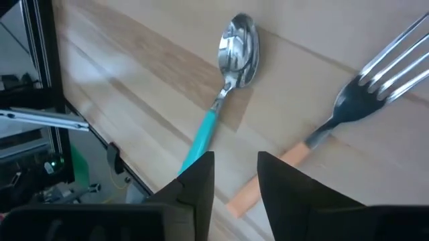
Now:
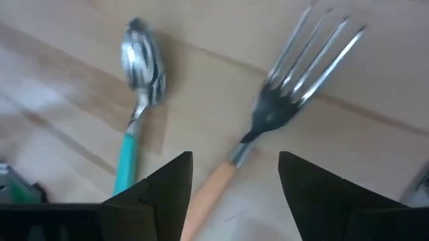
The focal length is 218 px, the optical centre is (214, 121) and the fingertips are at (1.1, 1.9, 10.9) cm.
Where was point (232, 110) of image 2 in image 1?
[315, 100]
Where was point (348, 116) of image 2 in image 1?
out of view
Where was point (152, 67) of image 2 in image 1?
[248, 56]
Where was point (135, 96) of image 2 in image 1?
[224, 78]
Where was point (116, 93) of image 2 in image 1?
[204, 74]
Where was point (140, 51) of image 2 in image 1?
[239, 41]
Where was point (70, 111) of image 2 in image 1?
[157, 85]
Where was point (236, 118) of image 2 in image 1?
[316, 108]
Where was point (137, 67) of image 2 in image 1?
[234, 54]
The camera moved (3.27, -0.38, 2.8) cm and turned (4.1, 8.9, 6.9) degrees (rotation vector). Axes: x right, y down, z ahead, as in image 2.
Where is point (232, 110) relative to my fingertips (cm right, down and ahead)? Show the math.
Match in image 1: (315, 100)
Lens distortion: small
With the camera's turn undone = (315, 100) rotated by (-4.1, -8.9, -6.9) degrees = (274, 107)
Shift in x = 274 - 232 = 42 px
Pixels from centre = 274 - 214 = 60 px
Depth = (focal length * move right - pixels from centre * move ahead) / shift = (218 * 3.27 - 60 * 2.8) / 42 = (712.86 - 168) / 42 = 544.86 / 42 = 13.0 cm
Right of the camera = (x - centre x) * depth / focal length = (232 - 214) * 13.0 / 218 = 1.1 cm
Down from the camera = (y - centre y) * depth / focal length = (110 - 121) * 13.0 / 218 = -0.7 cm
From the fingertips = (right, down, depth) - fingertips = (1.1, -0.7, 13.0) - (1.1, 1.9, 10.9) = (0.0, -2.6, 2.1) cm
Would closing now pinch that exact spot? no
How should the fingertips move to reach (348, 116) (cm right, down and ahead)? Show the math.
Match in image 1: out of view, so can't triangulate
Depth ≈ 10.0 cm
Right of the camera = (x - centre x) * depth / focal length = (348 - 214) * 10.0 / 218 = 6.1 cm
Down from the camera = (y - centre y) * depth / focal length = (116 - 121) * 10.0 / 218 = -0.2 cm
From the fingertips = (right, down, depth) - fingertips = (6.1, -0.2, 10.0) - (1.1, 1.9, 10.9) = (5.0, -2.1, -0.9) cm
Would closing now pinch that exact spot? no
